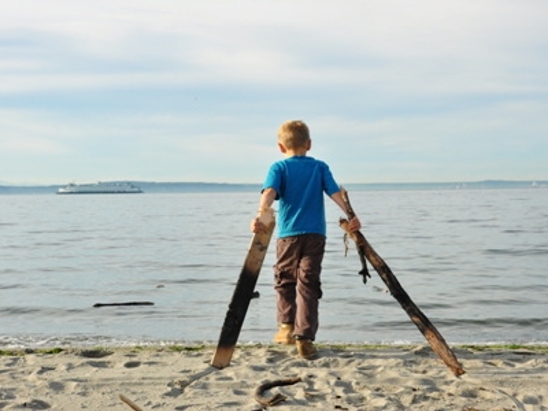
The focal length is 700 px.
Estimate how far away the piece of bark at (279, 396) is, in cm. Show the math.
Endpoints: (257, 387), (301, 381)
Actual span ~ 31.7 cm
Span in pixels = sqrt((301 - 257)**2 + (387 - 381)**2) = 44 px
Distance = focal length * actual span / span in pixels = 700 * 31.7 / 44 = 504.3 cm
